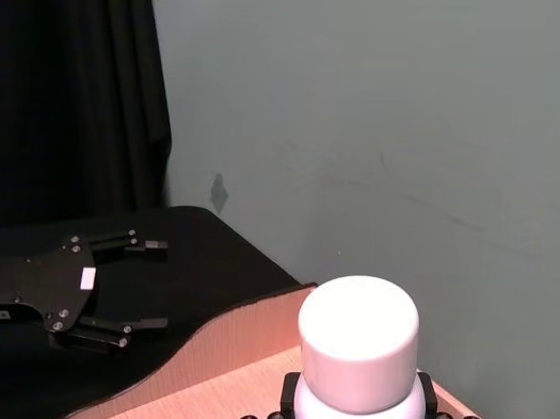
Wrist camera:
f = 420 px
Let's figure out how wide the white cap located at column 357, row 322 is. Answer: 0.032 m.
Tell me the distance between the camera and the white cap located at column 357, row 322. Answer: 0.121 m.
